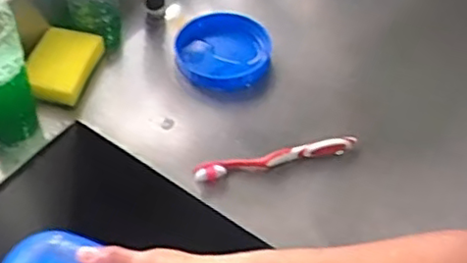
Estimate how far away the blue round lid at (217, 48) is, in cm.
80.9
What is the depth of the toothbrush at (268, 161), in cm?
68.8
